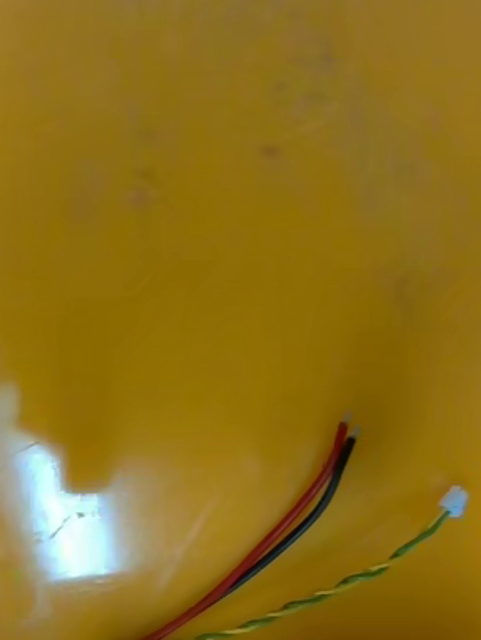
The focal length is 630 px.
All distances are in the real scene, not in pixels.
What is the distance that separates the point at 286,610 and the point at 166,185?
9.8 centimetres

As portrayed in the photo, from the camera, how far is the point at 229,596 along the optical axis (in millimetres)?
139

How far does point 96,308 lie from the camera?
0.387ft

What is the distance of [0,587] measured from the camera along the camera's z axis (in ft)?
0.44

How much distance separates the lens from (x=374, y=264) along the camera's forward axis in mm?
121

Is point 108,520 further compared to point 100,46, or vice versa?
point 108,520

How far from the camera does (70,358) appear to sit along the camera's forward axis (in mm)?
120

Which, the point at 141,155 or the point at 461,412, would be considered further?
the point at 461,412

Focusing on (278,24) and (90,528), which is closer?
(278,24)

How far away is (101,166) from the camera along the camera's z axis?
0.365 ft

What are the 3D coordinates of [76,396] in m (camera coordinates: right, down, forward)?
(-0.033, 0.015, 0.122)

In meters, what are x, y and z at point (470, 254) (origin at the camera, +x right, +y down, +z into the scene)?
(0.043, -0.012, 0.122)

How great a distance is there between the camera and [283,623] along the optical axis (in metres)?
0.14

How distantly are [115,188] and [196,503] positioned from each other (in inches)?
2.65

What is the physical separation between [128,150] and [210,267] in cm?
2.6

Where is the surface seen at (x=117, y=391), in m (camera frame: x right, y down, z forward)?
(-0.025, 0.014, 0.123)

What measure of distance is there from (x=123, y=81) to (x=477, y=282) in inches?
2.96

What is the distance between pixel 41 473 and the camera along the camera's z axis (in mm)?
126

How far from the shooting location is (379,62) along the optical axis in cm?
11.1

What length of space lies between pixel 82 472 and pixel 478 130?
10.0 centimetres
